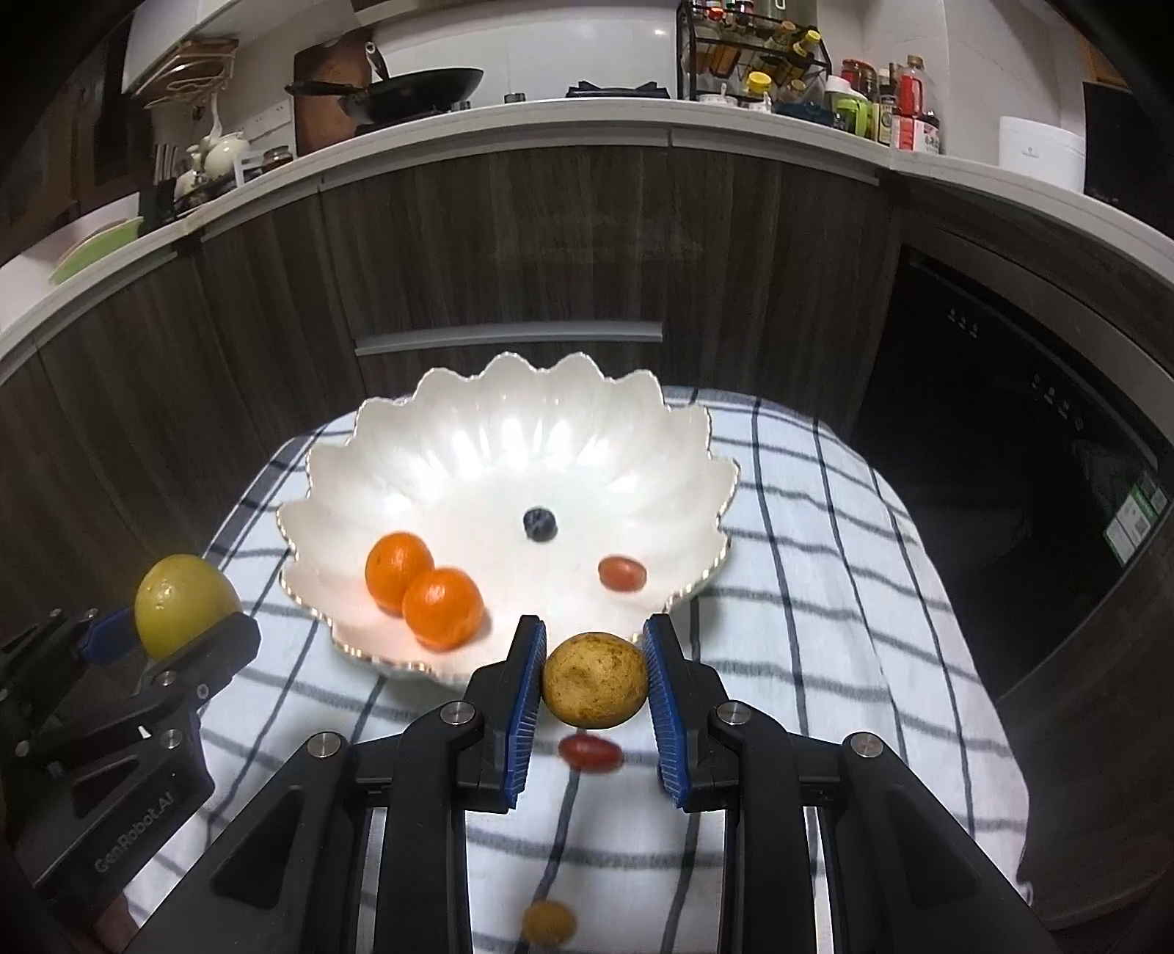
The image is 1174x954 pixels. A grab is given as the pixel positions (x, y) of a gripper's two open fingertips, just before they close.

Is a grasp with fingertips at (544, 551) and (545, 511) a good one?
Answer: Yes

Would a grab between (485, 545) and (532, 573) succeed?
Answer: No

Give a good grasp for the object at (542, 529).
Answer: [[510, 535], [572, 525]]

